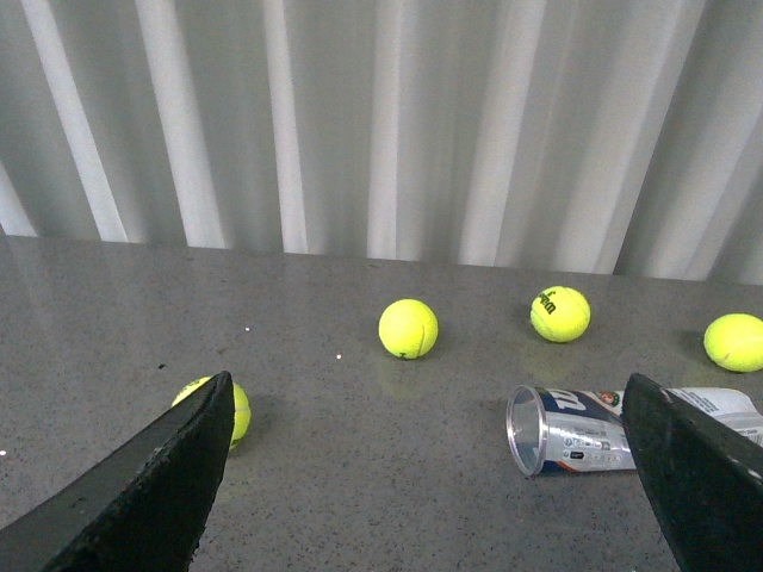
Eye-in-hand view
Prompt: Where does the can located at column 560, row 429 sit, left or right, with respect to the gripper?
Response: Right.

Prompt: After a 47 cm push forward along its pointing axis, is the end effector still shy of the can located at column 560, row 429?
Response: No.

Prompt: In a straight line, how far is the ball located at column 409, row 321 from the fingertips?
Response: 16.7 in.

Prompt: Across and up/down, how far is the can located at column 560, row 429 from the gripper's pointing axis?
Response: 5.5 in to the right, then 8.8 in down.

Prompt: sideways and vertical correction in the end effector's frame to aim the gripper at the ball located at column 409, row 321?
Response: 0.9 in to the right, then 8.7 in down.

